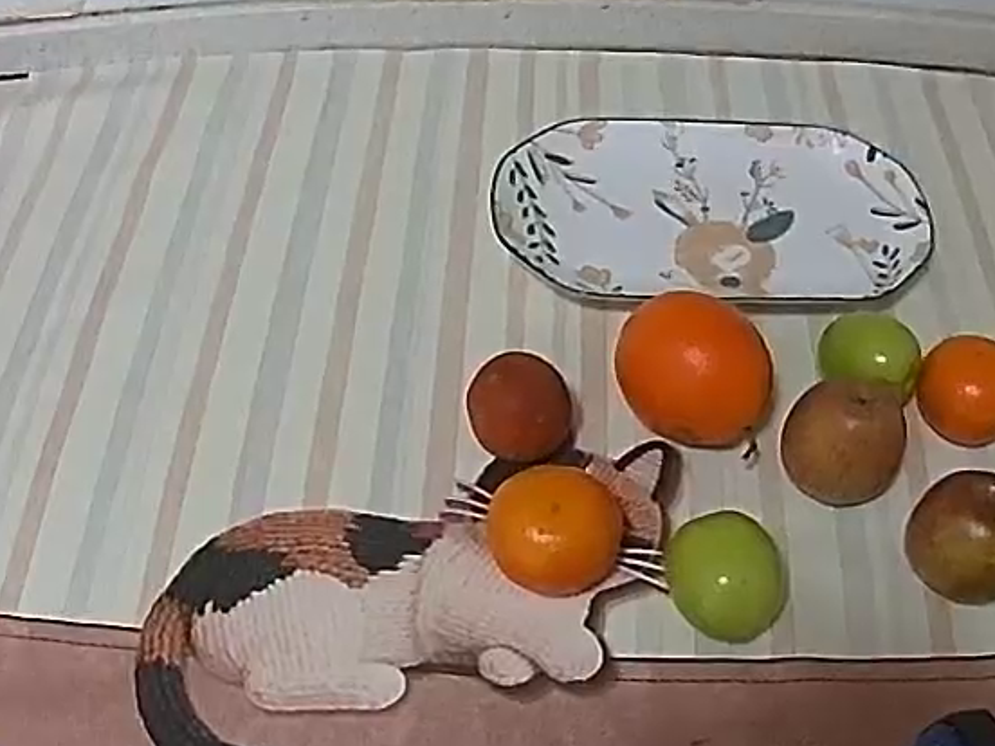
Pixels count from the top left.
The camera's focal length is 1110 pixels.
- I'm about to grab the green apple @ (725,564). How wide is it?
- roughly 5.4 cm
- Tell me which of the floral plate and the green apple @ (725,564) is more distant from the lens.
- the floral plate
